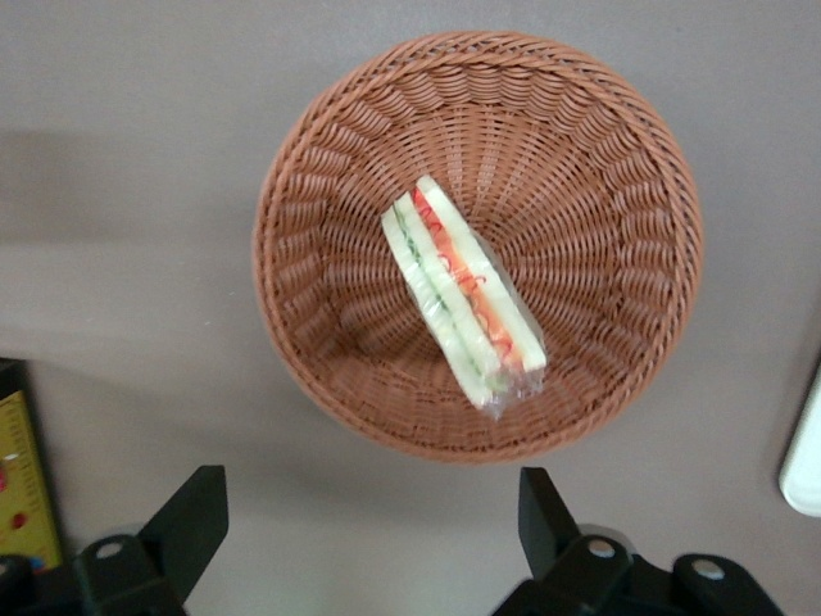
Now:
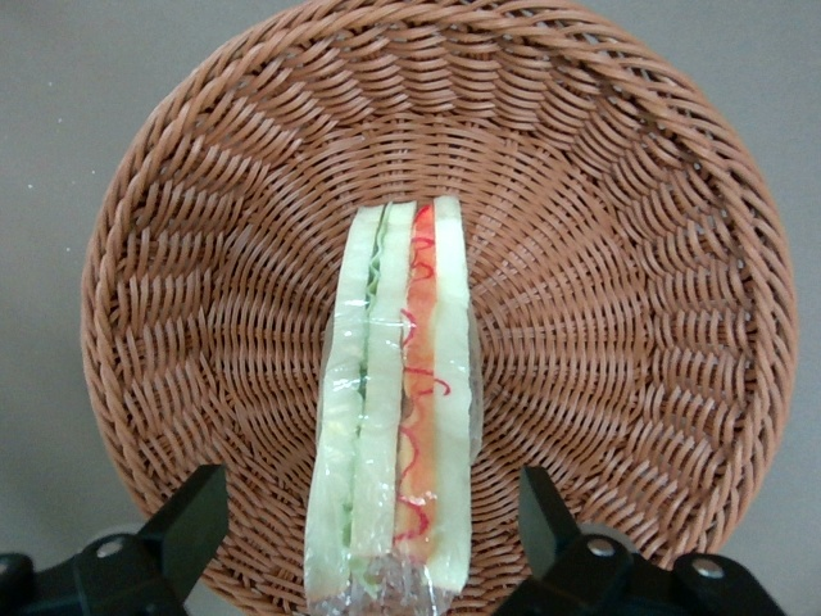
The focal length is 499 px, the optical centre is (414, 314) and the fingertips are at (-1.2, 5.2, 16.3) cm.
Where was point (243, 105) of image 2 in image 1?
[316, 151]
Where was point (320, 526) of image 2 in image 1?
[463, 376]
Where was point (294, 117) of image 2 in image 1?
[345, 146]
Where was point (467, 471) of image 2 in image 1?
[516, 311]
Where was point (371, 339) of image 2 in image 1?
[432, 280]
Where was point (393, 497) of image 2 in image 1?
[488, 343]
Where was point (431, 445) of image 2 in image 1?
[491, 309]
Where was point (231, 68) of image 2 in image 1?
[305, 136]
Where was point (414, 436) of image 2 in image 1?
[481, 311]
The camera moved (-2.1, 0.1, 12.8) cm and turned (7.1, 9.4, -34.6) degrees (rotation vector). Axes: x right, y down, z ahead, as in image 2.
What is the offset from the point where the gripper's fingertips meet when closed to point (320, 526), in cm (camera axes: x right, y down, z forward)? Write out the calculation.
In image 1: (463, 376)
Lens distortion: small
Corrected for the turn = (463, 376) rotated by (-7.1, -9.4, 34.6) degrees = (322, 430)
Disparity in y = 430 - 526 = -96 px
Pixels from centre = 430 - 314 = 116 px
Depth = (focal length * move down - pixels from centre * move ahead) / disparity = (499 * 0.1 - 116 * 12.8) / (-96) = (49.9 - 1484.8) / (-96) = -1434.9 / (-96) = 14.9 cm
Right of the camera = (x - centre x) * depth / focal length = (320 - 414) * 14.9 / 499 = -2.8 cm
Down from the camera = (y - centre y) * depth / focal length = (526 - 314) * 14.9 / 499 = 6.3 cm
From the fingertips = (right, down, depth) - fingertips = (-2.8, 6.3, 14.9) - (-1.2, 5.2, 16.3) = (-1.6, 1.1, -1.4) cm
If I closed now, would that point be between the fingertips? yes
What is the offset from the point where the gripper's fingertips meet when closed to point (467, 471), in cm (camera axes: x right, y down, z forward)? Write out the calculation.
In image 1: (516, 311)
Lens distortion: small
Corrected for the turn = (516, 311) rotated by (-7.1, -9.4, 34.6) degrees = (404, 403)
Disparity in y = 403 - 471 = -68 px
Pixels from centre = 403 - 314 = 89 px
Depth = (focal length * move down - pixels from centre * move ahead) / disparity = (499 * 0.1 - 89 * 12.8) / (-68) = (49.9 - 1139.2) / (-68) = -1089.3 / (-68) = 16.0 cm
Right of the camera = (x - centre x) * depth / focal length = (467 - 414) * 16.0 / 499 = 1.7 cm
Down from the camera = (y - centre y) * depth / focal length = (471 - 314) * 16.0 / 499 = 5.0 cm
From the fingertips = (right, down, depth) - fingertips = (1.7, 5.0, 16.0) - (-1.2, 5.2, 16.3) = (2.9, -0.2, -0.3) cm
If I closed now, would that point be between the fingertips? maybe
